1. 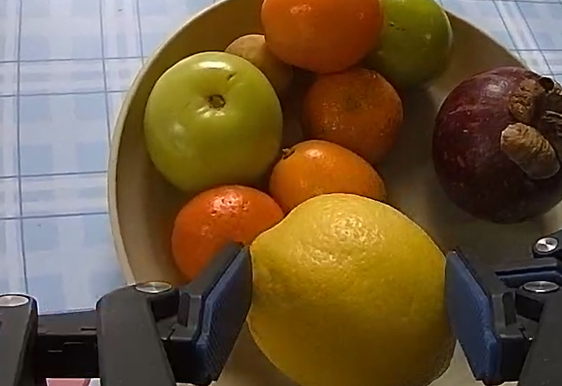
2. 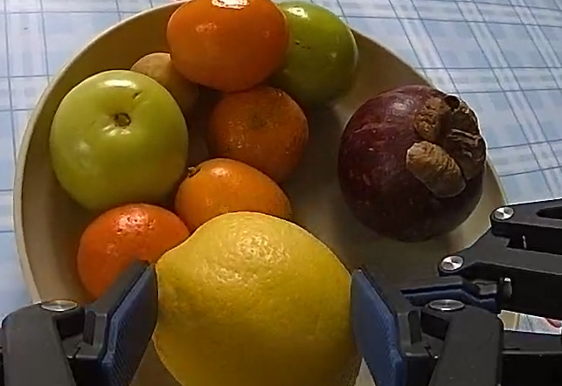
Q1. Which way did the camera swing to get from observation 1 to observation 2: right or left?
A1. Right

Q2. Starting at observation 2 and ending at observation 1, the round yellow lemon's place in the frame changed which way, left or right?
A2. Right

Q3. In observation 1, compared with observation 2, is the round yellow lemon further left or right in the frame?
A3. Right

